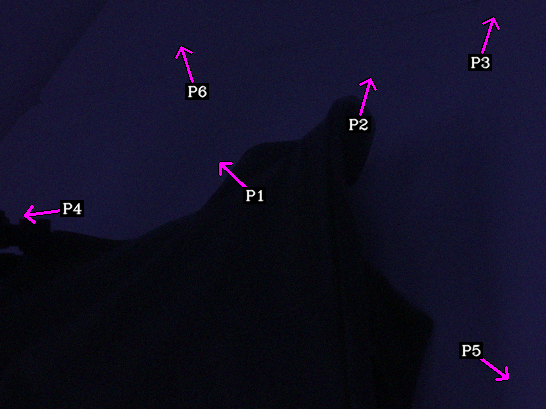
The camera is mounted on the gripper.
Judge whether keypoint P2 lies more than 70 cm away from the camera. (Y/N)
N
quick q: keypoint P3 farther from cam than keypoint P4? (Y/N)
N
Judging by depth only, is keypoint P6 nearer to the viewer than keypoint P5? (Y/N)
N
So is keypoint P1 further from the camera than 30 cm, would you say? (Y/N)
Y
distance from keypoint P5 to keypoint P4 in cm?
50.1 cm
